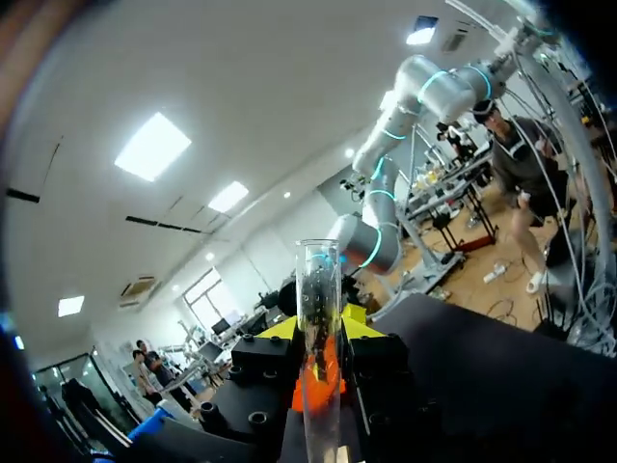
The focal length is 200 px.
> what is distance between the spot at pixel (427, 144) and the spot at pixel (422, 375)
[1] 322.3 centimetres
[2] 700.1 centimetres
2
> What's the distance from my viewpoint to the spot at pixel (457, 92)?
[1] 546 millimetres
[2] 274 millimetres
2
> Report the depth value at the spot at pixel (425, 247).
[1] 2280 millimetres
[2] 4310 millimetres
1
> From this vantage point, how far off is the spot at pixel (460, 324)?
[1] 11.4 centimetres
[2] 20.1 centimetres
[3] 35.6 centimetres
3
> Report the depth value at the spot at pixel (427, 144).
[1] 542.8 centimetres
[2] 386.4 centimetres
1
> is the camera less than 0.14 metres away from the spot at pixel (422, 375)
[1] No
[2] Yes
1
